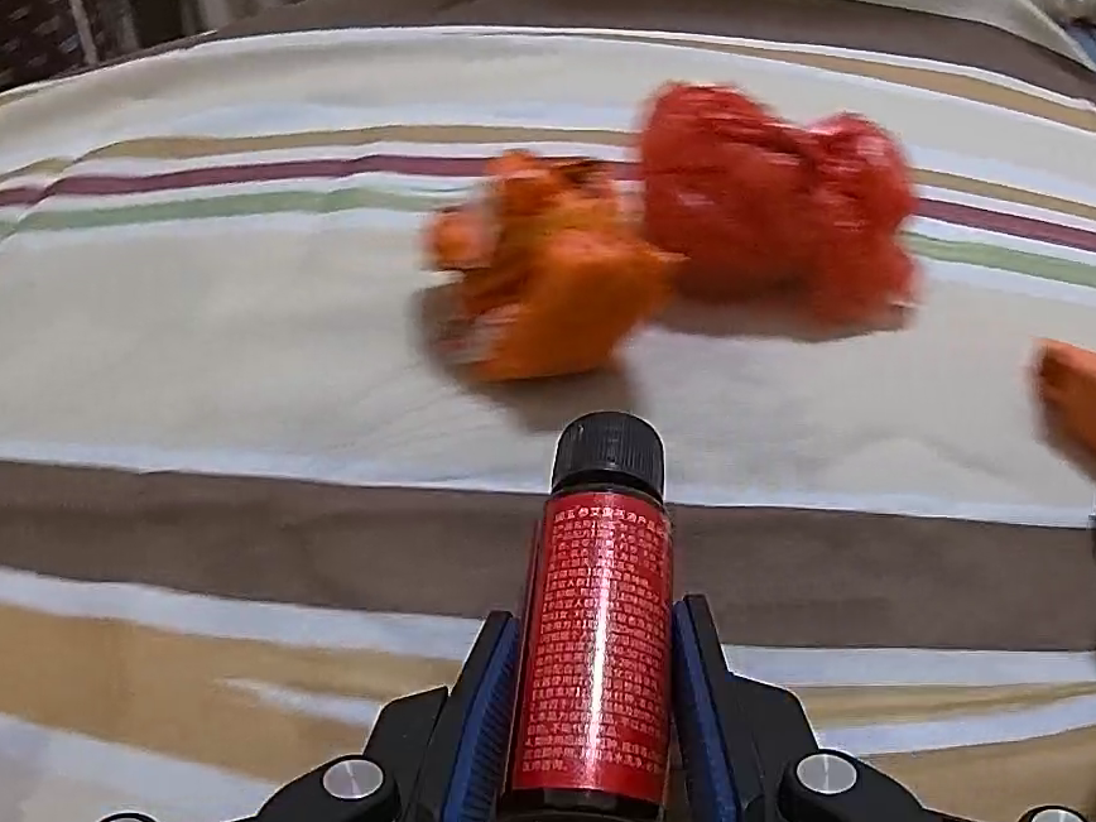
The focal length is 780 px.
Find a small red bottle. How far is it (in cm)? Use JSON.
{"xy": [586, 779], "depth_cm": 9.0}
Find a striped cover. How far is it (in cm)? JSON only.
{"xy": [61, 476], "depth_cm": 14.7}
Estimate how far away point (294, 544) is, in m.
0.140
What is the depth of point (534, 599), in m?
0.113
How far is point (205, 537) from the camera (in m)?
0.140
